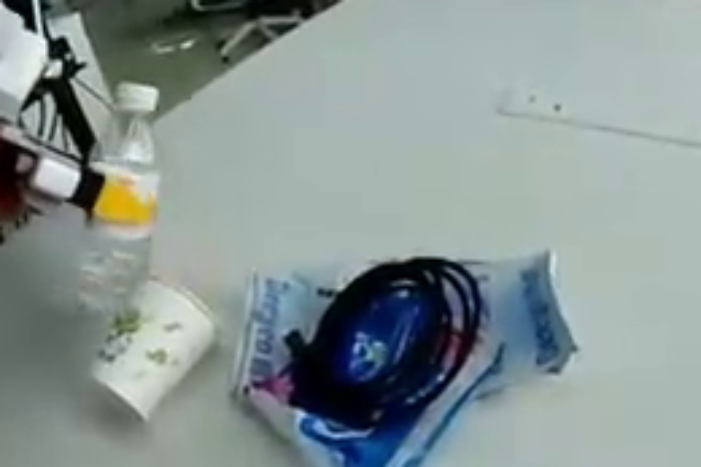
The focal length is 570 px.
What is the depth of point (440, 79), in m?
0.660
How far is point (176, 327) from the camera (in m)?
0.348
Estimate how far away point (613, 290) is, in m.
0.357
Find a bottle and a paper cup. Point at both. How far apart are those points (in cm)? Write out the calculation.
Bottle: at (119, 246), depth ≈ 37.5 cm
Paper cup: at (168, 327), depth ≈ 34.5 cm
Difference across the image ≈ 6.9 cm
Depth difference = 37.5 − 34.5 = 3.0 cm
Total distance = √(difference across the image² + depth difference²) = √(6.9² + 3.0²) = 7.5 cm
